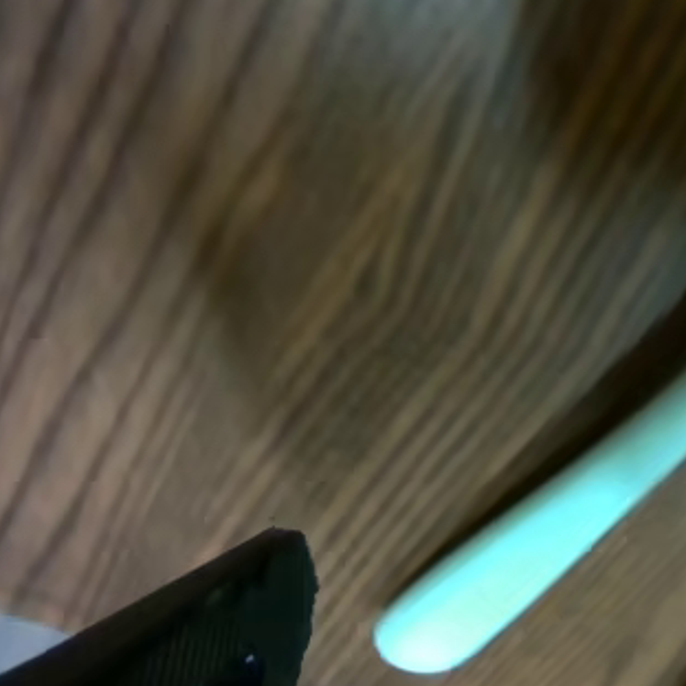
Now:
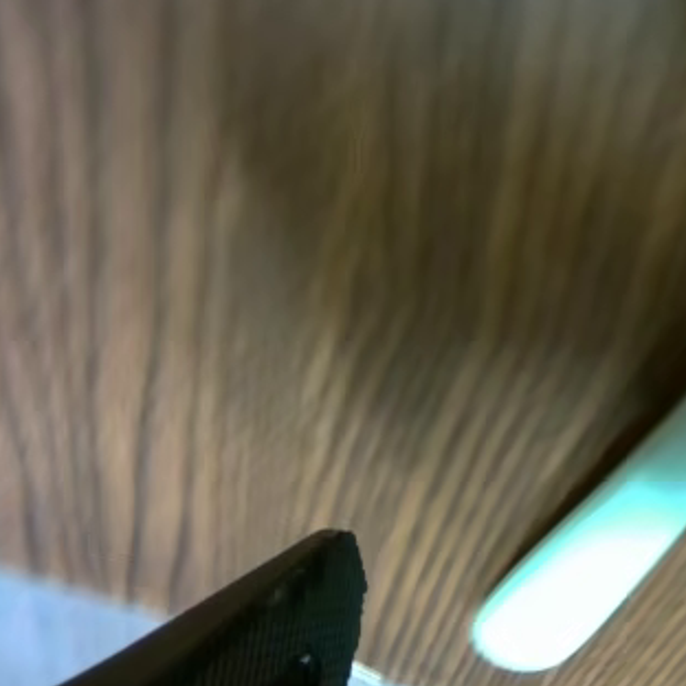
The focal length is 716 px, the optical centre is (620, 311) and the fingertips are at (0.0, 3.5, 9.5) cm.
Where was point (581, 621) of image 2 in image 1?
[488, 620]
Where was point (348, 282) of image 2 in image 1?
[353, 279]
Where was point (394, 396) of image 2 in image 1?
[362, 390]
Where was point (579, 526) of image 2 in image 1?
[510, 525]
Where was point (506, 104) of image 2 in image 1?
[541, 153]
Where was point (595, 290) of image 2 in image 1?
[573, 314]
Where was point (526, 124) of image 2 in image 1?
[554, 171]
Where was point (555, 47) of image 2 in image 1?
[593, 120]
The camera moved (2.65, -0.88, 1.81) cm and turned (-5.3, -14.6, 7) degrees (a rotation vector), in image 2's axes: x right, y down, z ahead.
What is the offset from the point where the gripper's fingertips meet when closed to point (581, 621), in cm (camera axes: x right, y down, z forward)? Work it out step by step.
In image 1: (488, 620)
Lens distortion: small
Corrected for the turn = (488, 620) rotated by (5.3, 14.6, -7) degrees = (706, 544)
Shift in x = 706 - 581 = 125 px
Pixels from centre = 706 - 620 = 86 px
Depth = (focal length × move right - pixels from centre × move ahead) / shift = (716 × 2.65 - 86 × 1.81) / 125 = (1897.4 - 155.66) / 125 = 1741.74 / 125 = 13.9 cm
Right of the camera = (x - centre x) × depth / focal length = (581 - 620) × 13.9 / 716 = -0.8 cm
Down from the camera = (y - centre y) × depth / focal length = (621 - 311) × 13.9 / 716 = 6.0 cm
Offset = (right, down, depth) - fingertips = (-0.8, 6.0, 13.9) - (0.0, 3.5, 9.5) = (-0.8, 2.5, 4.4) cm
Is that point where the fingertips would close? no
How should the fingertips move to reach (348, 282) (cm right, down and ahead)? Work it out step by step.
In image 1: (353, 279)
Lens distortion: small
Corrected for the turn = (353, 279) rotated by (5.3, 14.6, -7) degrees = (540, 236)
Shift in x = 540 - 348 = 192 px
Pixels from centre = 540 - 620 = -80 px
Depth = (focal length × move right - pixels from centre × move ahead) / shift = (716 × 2.65 - (-80) × 1.81) / 192 = (1897.4 - (-144.8)) / 192 = 2042.2 / 192 = 10.6 cm
Right of the camera = (x - centre x) × depth / focal length = (348 - 620) × 10.6 / 716 = -4.0 cm
Down from the camera = (y - centre y) × depth / focal length = (282 - 311) × 10.6 / 716 = -0.4 cm
Offset = (right, down, depth) - fingertips = (-4.0, -0.4, 10.6) - (0.0, 3.5, 9.5) = (-4.0, -3.9, 1.1) cm
Is that point where the fingertips would close? no
